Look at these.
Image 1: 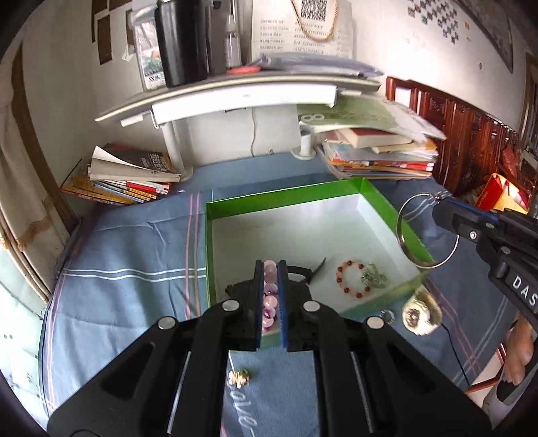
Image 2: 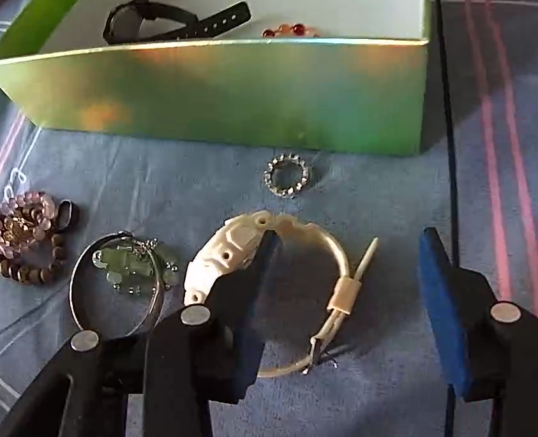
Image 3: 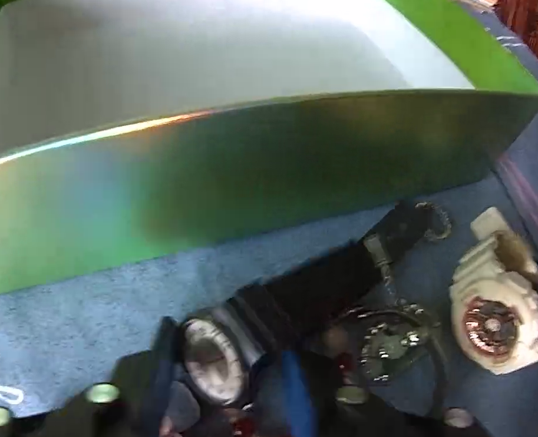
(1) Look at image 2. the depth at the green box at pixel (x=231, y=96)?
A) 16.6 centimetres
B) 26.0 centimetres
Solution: A
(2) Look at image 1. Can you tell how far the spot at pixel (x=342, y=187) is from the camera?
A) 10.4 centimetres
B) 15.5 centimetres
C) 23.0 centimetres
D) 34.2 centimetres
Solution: D
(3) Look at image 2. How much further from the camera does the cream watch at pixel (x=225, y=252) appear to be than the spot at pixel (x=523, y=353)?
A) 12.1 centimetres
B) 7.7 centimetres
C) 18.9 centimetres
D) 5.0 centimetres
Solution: B
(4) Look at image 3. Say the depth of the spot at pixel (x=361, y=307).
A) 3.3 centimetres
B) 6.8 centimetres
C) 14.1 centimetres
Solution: C
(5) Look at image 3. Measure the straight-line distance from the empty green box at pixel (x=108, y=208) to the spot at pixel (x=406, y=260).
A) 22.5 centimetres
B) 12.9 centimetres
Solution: B
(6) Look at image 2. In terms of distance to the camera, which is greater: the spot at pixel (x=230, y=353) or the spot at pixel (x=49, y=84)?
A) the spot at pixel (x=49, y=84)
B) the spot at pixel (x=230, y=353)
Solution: A
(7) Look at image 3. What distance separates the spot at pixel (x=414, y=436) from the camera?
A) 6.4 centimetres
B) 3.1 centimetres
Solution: A
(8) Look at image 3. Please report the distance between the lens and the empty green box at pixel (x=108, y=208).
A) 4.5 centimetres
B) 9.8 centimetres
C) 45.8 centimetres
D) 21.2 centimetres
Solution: B
